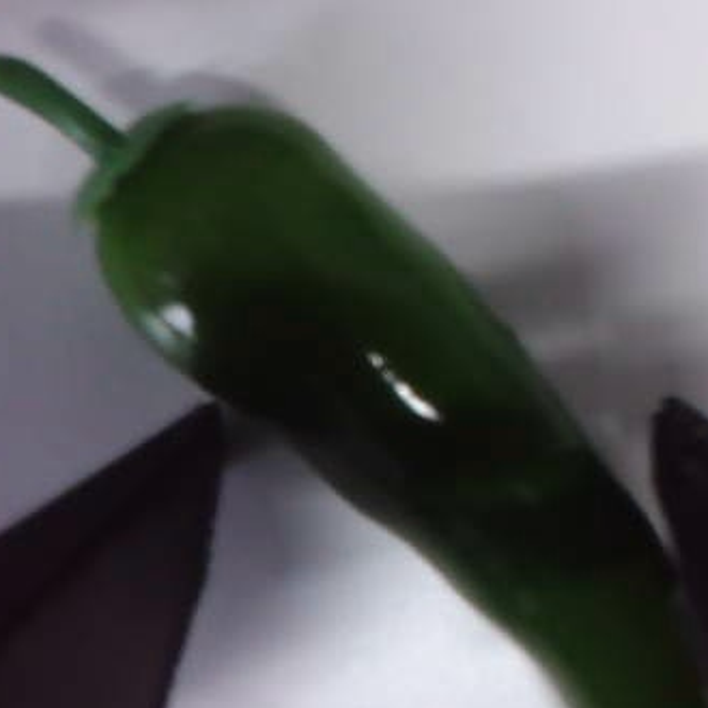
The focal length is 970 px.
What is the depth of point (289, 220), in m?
0.12
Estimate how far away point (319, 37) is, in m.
0.15
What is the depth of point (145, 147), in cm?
11.7
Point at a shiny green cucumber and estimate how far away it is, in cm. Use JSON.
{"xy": [360, 369], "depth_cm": 11.8}
